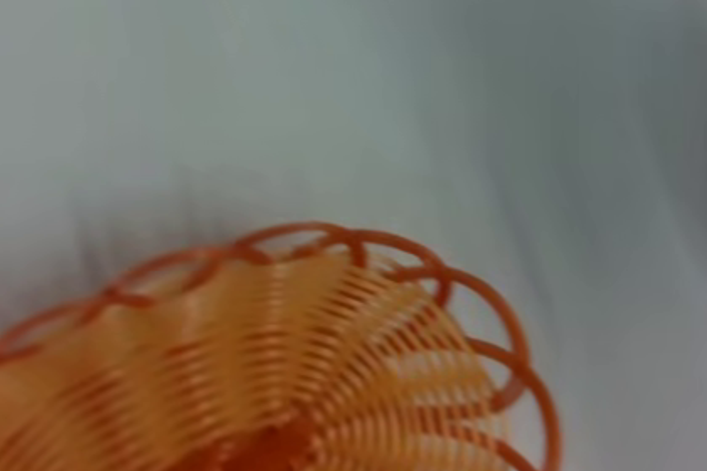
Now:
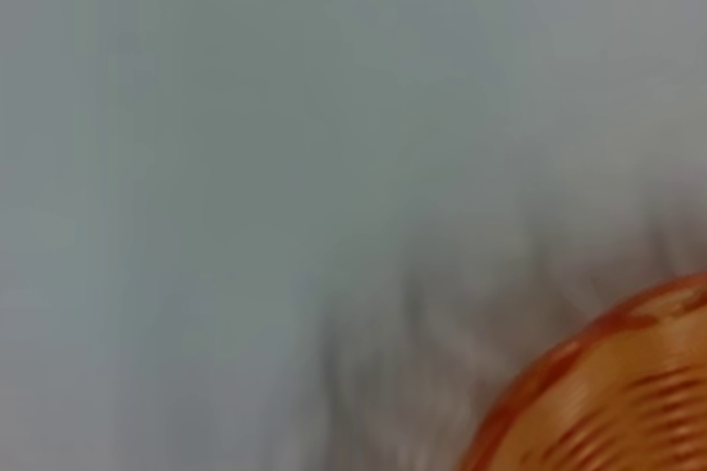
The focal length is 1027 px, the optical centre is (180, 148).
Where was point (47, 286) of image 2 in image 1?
out of view
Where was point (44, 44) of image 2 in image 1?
out of view
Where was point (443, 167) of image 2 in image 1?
out of view
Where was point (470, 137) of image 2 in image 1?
out of view
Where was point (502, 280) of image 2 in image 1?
out of view
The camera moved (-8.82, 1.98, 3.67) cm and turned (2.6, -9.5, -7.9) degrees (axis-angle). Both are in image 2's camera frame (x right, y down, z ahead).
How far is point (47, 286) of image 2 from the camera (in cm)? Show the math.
Match in image 1: out of view, so can't triangulate
Estimated depth ≈ 25.0 cm
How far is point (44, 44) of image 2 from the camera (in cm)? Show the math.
Match in image 1: out of view, so can't triangulate
Estimated depth ≈ 25.2 cm
